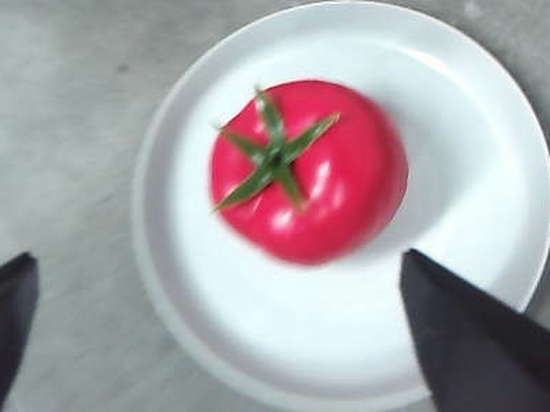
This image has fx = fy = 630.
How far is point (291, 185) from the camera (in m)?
0.244
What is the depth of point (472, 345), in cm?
9.3
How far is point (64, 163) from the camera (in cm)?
35.2
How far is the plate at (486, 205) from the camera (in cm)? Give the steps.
True span ≈ 19.1 cm
Edges: (179, 344), (499, 64)
Apparent span = √((499 − 179)² + (344 − 64)²) = 425 px
Distance from the camera = focal length × true span / apparent span = 630 × 19.1 / 425 = 28.3 cm
